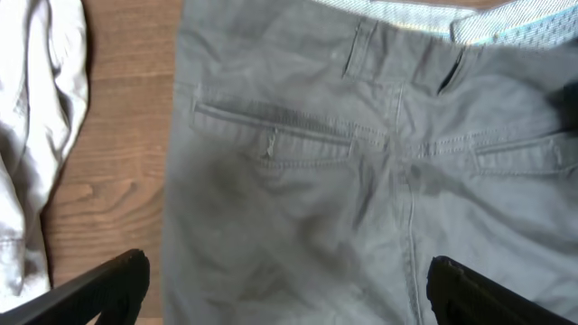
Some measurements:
If a tool sits on the left side of the back pocket at (x=545, y=156) in the camera's view and pushes it sideways, will the back pocket at (x=545, y=156) move away from the gripper?
Yes.
With a left-right mirroring error, which side of the gripper would the back pocket at (x=545, y=156) show up on in the camera image, left or right?
Left.
